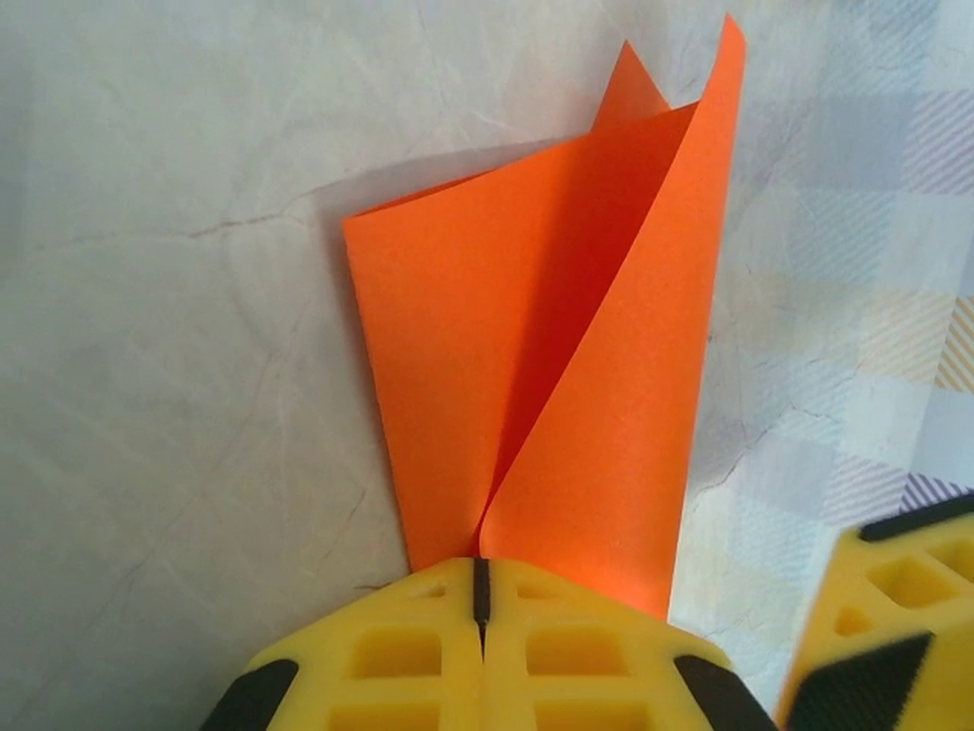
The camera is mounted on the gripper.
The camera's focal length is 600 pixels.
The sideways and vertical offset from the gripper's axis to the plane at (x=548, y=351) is 0.010 metres right and 0.035 metres up.
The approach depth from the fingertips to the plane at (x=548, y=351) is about 0.014 metres.
